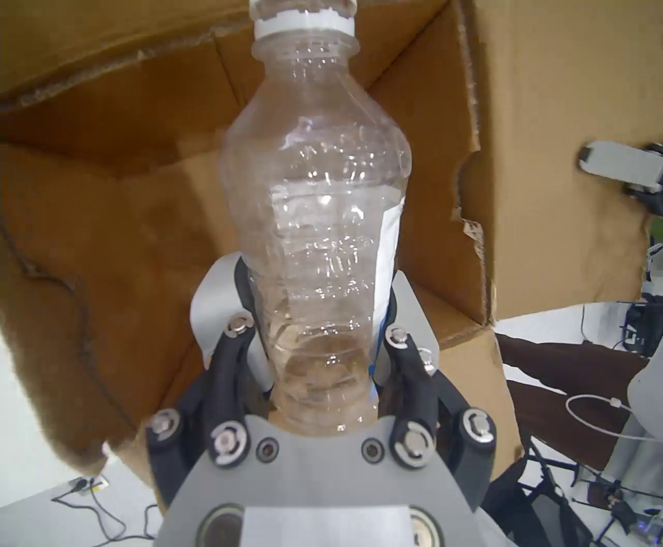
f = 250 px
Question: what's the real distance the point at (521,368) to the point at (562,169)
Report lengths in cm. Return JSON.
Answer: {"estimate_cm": 114.5}

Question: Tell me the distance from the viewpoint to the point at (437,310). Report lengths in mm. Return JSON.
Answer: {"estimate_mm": 251}

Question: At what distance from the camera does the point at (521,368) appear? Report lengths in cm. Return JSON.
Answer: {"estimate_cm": 98.0}

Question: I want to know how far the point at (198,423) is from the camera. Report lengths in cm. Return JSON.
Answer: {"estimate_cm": 6.8}

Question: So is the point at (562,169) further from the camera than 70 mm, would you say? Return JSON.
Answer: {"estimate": true}

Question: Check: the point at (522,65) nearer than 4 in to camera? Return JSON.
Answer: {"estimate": false}

